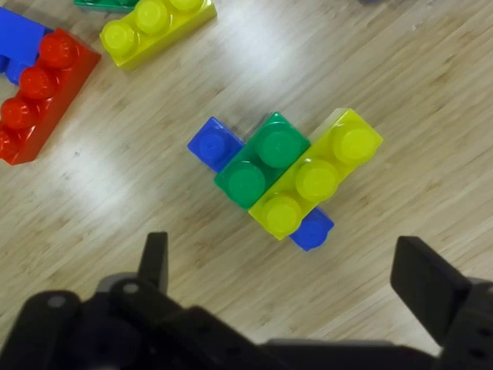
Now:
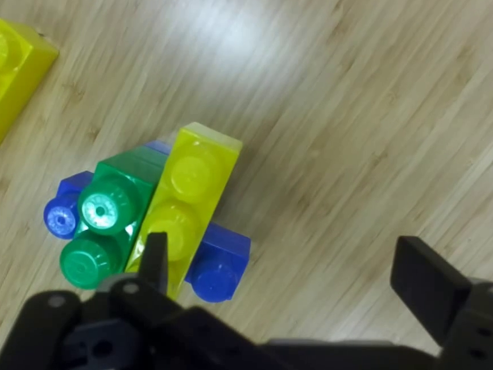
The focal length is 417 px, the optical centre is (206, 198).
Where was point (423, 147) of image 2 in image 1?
[468, 187]
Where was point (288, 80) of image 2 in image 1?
[389, 102]
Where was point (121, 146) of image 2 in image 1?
[237, 108]
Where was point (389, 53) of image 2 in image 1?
[471, 109]
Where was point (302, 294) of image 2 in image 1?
[335, 272]
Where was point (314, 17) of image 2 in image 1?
[427, 63]
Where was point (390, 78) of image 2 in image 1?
[464, 128]
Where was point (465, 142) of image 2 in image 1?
out of view
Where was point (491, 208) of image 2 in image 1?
out of view
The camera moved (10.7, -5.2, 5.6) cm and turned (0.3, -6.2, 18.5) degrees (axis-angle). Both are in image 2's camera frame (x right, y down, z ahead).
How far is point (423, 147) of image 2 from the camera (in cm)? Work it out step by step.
In image 1: (468, 187)
Lens distortion: small
Without the rotation = (468, 187) rotated by (-0.3, 6.2, -18.5) degrees = (516, 92)
Parallax in x = 516 − 423 = 93 px
Pixels from centre = 516 − 206 = 310 px
Depth = (focal length × move right − pixels from centre × move ahead) / parallax = (417 × 10.7 − 310 × 5.6) / 93 = (4461.9 − 1736) / 93 = 2725.9 / 93 = 29.3 cm
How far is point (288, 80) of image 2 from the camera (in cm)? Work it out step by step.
In image 1: (389, 102)
Lens distortion: small
Without the rotation = (389, 102) rotated by (-0.3, 6.2, -18.5) degrees = (402, 36)
Parallax in x = 402 − 288 = 114 px
Pixels from centre = 402 − 206 = 196 px
Depth = (focal length × move right − pixels from centre × move ahead) / parallax = (417 × 10.7 − 196 × 5.6) / 114 = (4461.9 − 1097.6) / 114 = 3364.3 / 114 = 29.5 cm
